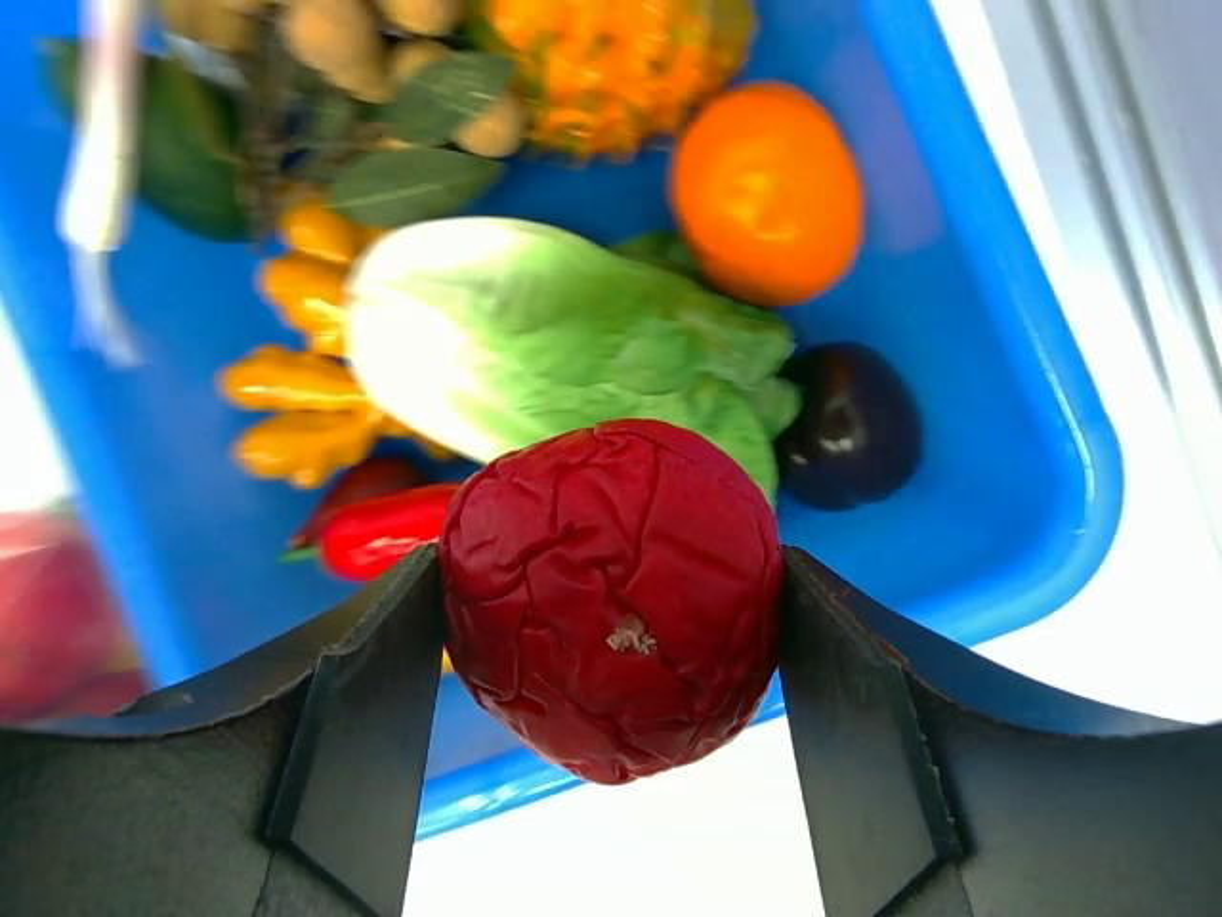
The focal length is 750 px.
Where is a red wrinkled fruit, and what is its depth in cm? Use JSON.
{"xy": [613, 549], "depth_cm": 11.5}
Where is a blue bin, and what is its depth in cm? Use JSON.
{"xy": [1003, 524], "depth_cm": 23.2}
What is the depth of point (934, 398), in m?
0.27
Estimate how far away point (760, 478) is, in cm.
26.2
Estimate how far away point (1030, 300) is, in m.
0.20
